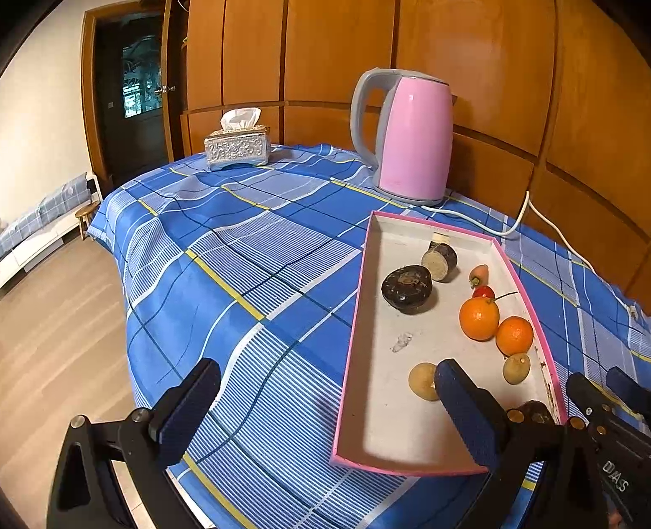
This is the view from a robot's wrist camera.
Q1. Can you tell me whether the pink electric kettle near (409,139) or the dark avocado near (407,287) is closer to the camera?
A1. dark avocado

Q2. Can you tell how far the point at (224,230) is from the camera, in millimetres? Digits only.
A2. 342

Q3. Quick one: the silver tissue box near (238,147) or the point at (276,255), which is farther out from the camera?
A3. silver tissue box near (238,147)

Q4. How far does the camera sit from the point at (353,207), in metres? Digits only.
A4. 0.417

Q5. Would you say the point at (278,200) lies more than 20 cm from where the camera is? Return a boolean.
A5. True

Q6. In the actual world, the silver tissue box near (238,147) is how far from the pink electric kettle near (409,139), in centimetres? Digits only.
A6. 42.4

